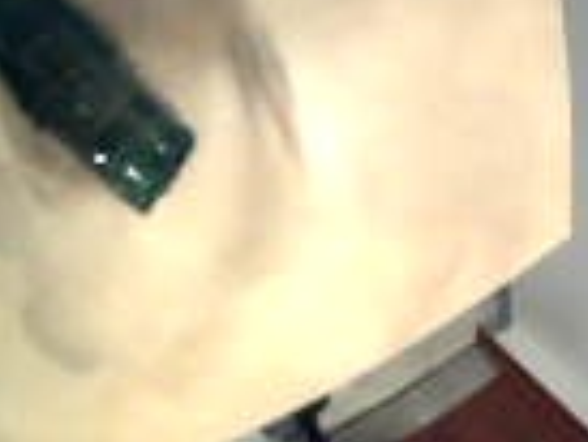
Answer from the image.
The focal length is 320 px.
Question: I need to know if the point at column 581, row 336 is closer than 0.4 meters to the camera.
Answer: No.

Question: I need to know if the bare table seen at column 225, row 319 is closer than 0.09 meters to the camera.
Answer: No.

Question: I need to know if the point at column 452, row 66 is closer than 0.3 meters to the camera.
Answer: Yes.

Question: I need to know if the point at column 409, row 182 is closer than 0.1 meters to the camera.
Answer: No.

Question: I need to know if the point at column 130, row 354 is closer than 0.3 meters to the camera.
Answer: Yes.

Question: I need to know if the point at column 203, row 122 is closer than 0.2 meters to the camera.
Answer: Yes.

